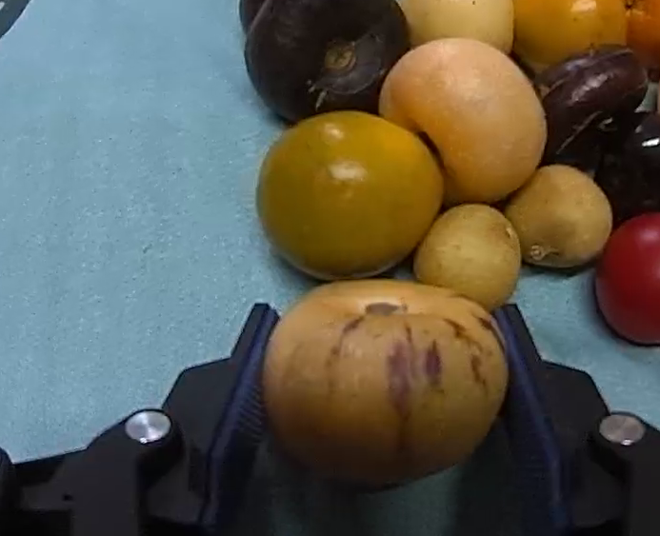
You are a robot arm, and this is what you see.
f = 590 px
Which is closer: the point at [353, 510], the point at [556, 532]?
I'd say the point at [556, 532].
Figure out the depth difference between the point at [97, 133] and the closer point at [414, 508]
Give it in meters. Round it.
About 0.04 meters further away.
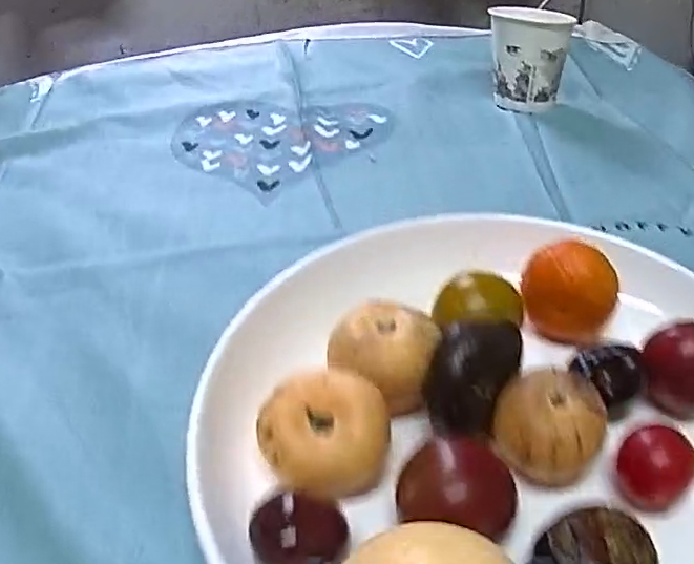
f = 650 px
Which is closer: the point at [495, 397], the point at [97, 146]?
I'd say the point at [495, 397].
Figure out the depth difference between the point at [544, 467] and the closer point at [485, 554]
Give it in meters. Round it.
About 0.11 meters further away.
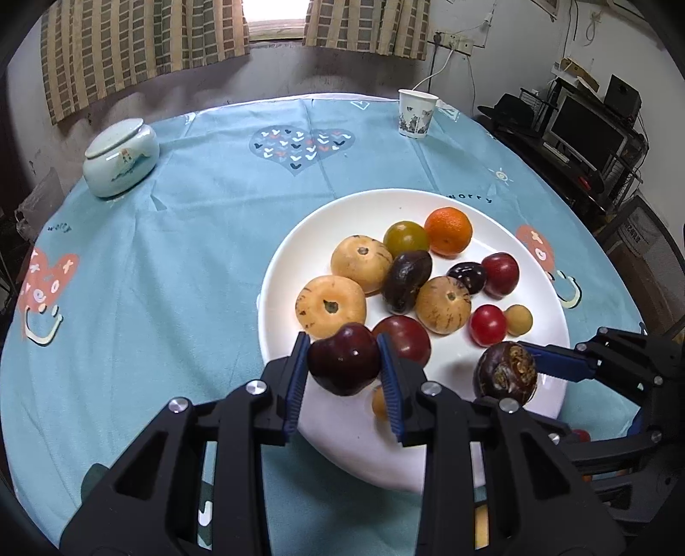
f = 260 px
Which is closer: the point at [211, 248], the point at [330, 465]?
I'd say the point at [330, 465].
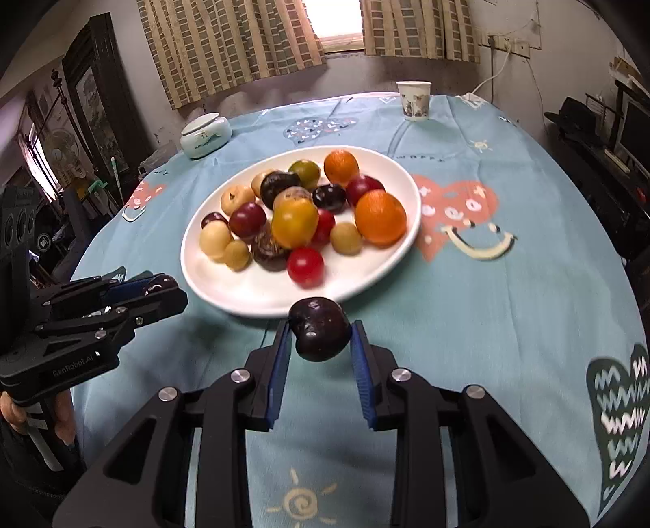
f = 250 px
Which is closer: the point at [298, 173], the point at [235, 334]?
I'd say the point at [235, 334].
